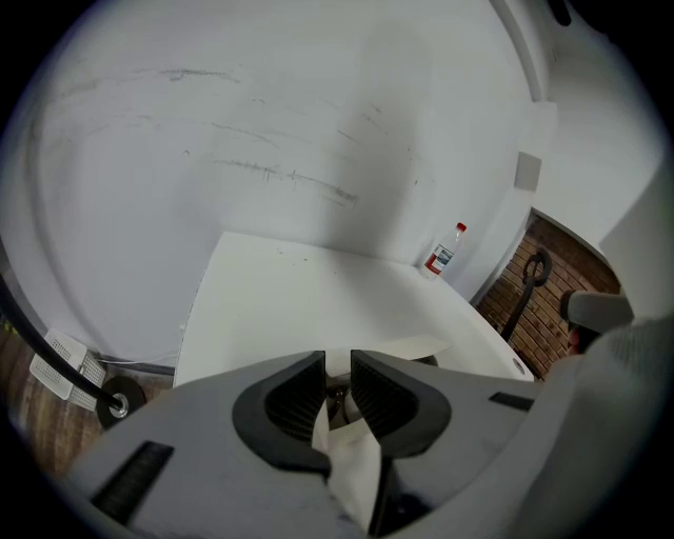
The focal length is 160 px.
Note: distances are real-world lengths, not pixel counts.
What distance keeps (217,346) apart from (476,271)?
4.252 ft

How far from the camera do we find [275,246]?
31.9 cm

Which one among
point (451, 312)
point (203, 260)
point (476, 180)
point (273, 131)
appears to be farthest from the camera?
point (476, 180)

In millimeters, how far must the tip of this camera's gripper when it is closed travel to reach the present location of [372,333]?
136

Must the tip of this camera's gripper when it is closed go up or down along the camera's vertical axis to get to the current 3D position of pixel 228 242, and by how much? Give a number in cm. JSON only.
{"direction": "up", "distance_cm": 10.3}

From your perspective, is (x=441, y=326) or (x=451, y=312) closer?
(x=441, y=326)

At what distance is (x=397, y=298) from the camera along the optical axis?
0.348 meters

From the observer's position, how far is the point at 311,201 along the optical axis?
0.336 m

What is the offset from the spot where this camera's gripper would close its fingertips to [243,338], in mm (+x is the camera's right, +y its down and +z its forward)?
(-108, 20, 35)

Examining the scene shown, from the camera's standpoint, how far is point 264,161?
253 millimetres

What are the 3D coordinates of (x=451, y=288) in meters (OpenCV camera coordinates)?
(0.484, 0.088, 0.597)

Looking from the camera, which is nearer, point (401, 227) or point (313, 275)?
point (313, 275)

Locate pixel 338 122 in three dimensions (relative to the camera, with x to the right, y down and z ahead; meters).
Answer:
(0.000, -0.296, 0.254)

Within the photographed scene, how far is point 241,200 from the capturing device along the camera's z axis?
0.276m

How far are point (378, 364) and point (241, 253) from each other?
27.7 cm

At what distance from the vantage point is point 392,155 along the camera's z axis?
1.097 feet

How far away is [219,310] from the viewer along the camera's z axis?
0.518 feet

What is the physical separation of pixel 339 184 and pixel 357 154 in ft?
0.265

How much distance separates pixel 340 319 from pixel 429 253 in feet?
1.869

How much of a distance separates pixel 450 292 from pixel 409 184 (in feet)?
1.458

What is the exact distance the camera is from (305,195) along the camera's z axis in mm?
322

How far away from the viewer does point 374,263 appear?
460mm

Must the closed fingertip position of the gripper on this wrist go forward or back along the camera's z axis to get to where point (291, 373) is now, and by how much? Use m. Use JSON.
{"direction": "back", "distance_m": 0.037}

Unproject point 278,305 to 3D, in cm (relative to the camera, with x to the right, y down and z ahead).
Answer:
(-8.1, 5.0, 20.3)

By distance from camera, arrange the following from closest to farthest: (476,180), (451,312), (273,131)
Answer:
(273,131) < (451,312) < (476,180)

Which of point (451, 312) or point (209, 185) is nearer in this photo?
point (209, 185)

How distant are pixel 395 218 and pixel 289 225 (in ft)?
1.013
